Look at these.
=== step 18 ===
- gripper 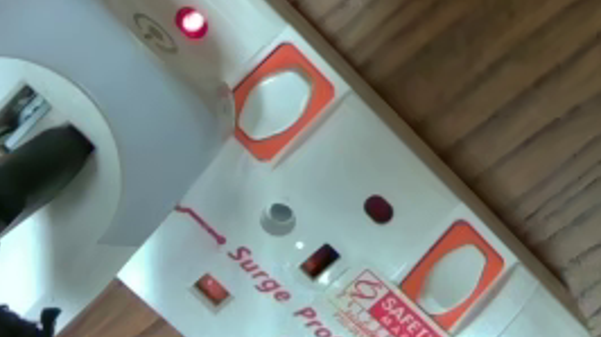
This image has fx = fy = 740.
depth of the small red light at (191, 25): 149mm
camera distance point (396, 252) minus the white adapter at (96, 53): 40mm
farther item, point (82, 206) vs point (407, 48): Point (407, 48)
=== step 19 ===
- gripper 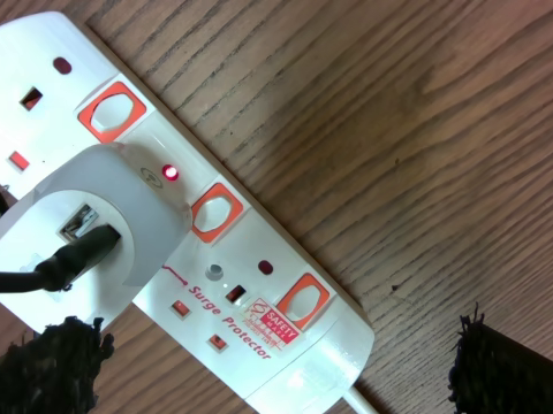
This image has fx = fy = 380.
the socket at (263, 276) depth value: 158mm
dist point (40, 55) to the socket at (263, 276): 119mm
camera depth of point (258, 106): 165mm
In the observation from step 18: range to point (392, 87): 173mm
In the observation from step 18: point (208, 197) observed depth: 160mm
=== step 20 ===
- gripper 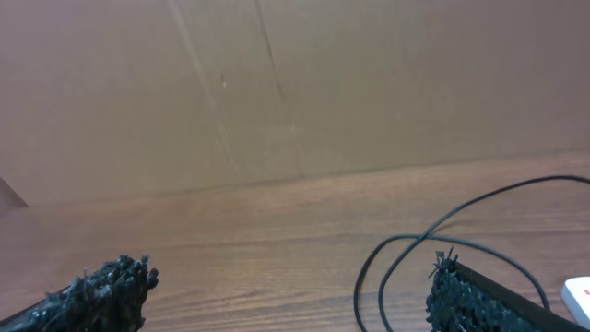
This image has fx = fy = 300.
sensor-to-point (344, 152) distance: 569mm
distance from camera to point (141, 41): 520mm
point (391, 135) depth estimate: 533mm
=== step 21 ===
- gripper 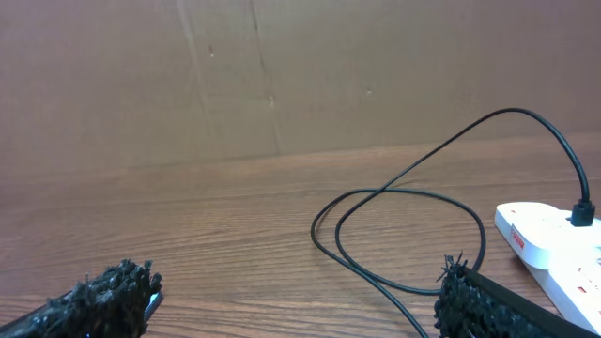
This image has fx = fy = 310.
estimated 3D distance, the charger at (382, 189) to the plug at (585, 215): 241mm
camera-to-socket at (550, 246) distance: 256mm
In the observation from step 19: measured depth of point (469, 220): 178mm
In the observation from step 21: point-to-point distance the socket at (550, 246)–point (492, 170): 243mm
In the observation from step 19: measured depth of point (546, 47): 160mm
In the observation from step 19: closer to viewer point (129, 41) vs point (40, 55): Point (40, 55)
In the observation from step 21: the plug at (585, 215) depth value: 257mm
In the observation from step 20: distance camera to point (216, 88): 545mm
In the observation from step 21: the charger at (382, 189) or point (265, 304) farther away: The charger at (382, 189)
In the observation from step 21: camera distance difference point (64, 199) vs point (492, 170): 161mm
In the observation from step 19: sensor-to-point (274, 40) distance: 159mm
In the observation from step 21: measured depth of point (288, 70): 582mm
